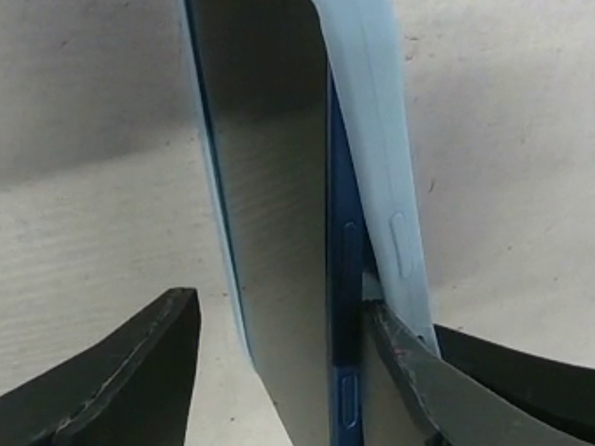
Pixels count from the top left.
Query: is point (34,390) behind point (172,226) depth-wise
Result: nope
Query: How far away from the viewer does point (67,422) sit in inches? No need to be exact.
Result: 3 inches
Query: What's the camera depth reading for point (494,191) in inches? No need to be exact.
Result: 10 inches
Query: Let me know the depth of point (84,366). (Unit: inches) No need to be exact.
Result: 4 inches
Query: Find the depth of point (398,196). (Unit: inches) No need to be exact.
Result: 5 inches
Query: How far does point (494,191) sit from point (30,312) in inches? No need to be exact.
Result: 6 inches
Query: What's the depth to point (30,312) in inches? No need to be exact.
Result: 8 inches
